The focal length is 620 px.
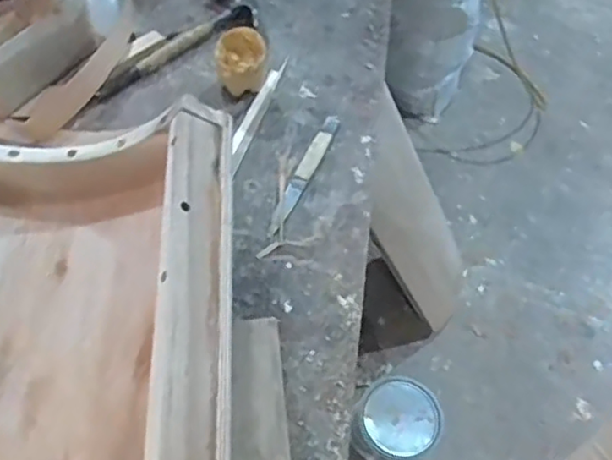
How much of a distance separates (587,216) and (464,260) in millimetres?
408

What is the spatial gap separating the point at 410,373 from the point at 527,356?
0.959ft

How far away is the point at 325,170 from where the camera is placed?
658 millimetres

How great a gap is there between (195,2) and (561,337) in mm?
1170

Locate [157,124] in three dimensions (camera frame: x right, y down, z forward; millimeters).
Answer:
(-134, -95, 555)

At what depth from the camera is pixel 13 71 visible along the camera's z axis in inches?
25.48

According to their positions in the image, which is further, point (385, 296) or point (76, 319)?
point (385, 296)

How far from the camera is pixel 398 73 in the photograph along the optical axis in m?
1.799

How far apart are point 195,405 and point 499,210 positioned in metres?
1.451

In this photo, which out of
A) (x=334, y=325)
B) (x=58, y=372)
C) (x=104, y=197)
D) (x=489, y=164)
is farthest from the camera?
(x=489, y=164)

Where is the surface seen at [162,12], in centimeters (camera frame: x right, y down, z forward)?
(-18.3, -27.9, 78.9)

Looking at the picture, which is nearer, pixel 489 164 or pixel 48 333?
pixel 48 333

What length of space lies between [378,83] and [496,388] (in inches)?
36.60

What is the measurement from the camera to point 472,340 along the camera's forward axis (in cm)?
145.5

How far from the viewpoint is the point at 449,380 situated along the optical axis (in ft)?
4.589

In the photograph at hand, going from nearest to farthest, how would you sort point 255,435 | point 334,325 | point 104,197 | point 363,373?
point 255,435, point 334,325, point 104,197, point 363,373

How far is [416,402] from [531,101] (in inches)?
43.75

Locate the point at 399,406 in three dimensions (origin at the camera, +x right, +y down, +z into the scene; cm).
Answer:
(17.6, 33.3, 116.4)

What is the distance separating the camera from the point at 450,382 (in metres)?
1.399

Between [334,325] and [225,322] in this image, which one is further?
[334,325]

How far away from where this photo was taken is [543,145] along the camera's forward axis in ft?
6.063

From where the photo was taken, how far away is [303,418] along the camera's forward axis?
508 mm

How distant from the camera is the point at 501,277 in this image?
5.146 ft
